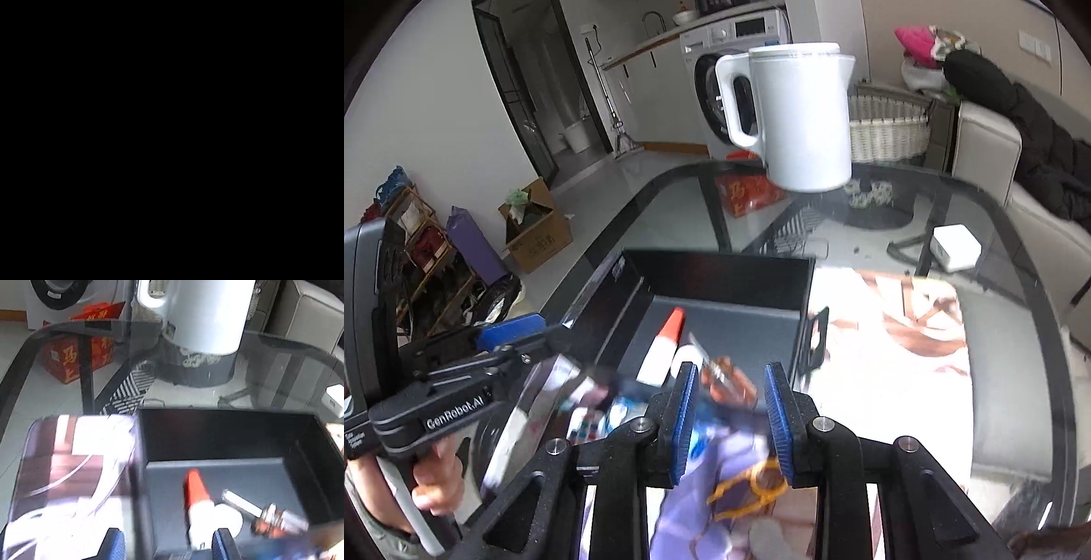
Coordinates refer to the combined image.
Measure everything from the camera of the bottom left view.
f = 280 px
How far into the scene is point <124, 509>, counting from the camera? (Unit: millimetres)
219mm
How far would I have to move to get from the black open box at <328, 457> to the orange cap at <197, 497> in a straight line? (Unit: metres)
0.125m
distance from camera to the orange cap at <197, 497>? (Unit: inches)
8.6in
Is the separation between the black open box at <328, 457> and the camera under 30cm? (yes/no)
yes
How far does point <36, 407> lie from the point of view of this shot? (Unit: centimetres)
30.7cm
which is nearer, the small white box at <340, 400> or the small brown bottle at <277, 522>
the small brown bottle
